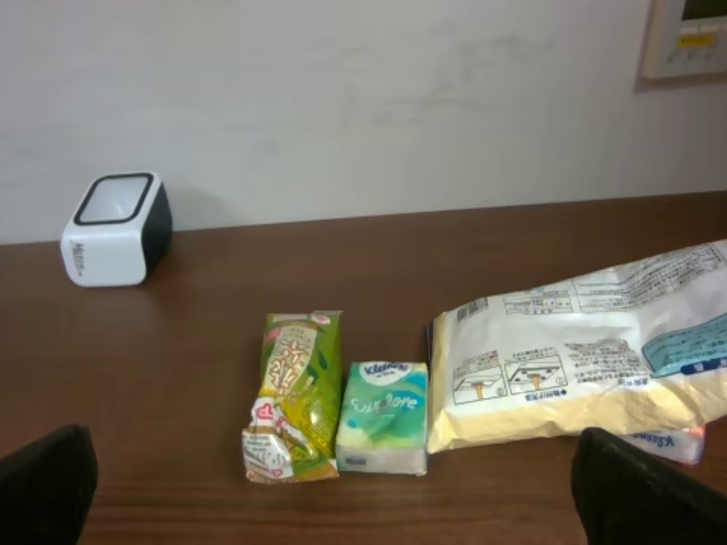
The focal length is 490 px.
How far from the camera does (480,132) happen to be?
1.930 feet

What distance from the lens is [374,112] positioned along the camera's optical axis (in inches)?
22.52

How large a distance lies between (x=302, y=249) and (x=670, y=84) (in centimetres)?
45.4

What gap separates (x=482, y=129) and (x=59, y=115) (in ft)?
1.644

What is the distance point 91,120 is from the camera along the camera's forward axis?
56.1 centimetres

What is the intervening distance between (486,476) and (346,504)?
0.083 m

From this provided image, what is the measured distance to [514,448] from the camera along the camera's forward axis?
0.306m

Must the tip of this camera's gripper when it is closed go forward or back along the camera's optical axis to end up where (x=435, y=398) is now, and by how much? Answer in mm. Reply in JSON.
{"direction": "forward", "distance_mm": 208}

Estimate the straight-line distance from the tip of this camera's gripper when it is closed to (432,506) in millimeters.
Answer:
208

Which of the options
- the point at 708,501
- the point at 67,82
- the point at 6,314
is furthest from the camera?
the point at 67,82

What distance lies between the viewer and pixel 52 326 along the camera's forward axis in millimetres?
454

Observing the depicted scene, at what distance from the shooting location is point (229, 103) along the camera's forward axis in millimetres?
559

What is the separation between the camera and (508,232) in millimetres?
568

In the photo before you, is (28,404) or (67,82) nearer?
(28,404)

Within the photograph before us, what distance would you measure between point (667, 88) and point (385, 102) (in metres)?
0.317

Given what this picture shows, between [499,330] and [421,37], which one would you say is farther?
[421,37]

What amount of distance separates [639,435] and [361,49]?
0.449m

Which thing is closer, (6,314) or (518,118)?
(6,314)

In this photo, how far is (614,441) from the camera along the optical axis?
0.287 ft

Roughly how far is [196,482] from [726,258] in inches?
13.38

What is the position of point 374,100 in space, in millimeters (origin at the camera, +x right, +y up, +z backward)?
(12, 197, -565)

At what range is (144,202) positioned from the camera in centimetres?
52.4

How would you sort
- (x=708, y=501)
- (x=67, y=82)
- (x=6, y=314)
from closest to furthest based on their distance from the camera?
(x=708, y=501)
(x=6, y=314)
(x=67, y=82)

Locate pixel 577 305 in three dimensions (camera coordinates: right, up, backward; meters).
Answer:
(0.137, -0.021, -0.325)

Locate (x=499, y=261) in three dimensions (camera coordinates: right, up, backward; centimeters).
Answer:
(13.8, 1.2, -51.4)

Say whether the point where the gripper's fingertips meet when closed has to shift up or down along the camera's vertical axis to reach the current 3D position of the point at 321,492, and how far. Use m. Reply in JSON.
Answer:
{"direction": "down", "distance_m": 0.094}

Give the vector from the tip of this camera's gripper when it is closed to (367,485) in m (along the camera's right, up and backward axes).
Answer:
(0.008, -0.090, -0.193)
